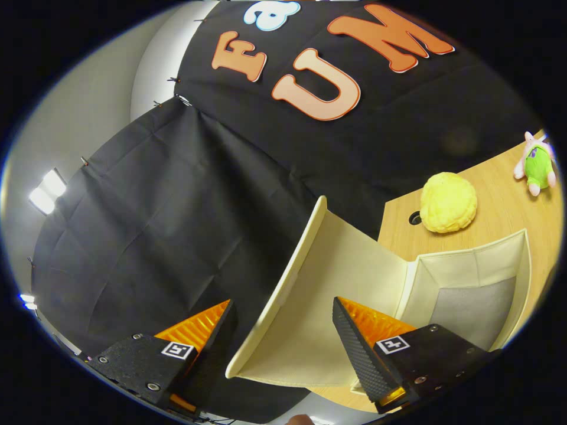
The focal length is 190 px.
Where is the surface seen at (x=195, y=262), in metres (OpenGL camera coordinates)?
(-0.358, -0.229, -0.703)

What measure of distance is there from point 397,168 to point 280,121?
523 mm

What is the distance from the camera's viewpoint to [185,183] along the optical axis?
0.77 m

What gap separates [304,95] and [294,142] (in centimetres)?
26.1

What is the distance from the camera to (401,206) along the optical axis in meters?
0.67

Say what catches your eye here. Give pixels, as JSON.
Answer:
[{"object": "box", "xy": [481, 277]}, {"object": "lid", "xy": [307, 307]}]

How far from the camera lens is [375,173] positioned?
2.344 ft

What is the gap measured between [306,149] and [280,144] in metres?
0.13

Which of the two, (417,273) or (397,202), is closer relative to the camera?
(417,273)

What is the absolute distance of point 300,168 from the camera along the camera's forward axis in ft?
2.99

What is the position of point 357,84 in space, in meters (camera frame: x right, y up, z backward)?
(0.236, 0.478, -0.458)

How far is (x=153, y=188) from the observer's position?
2.379 ft

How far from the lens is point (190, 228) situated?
2.401 ft

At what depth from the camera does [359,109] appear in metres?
0.54

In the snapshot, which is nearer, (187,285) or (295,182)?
(187,285)

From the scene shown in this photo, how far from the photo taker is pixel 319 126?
26.60 inches

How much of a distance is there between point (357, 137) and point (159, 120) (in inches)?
39.07

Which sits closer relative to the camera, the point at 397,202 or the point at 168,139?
the point at 397,202
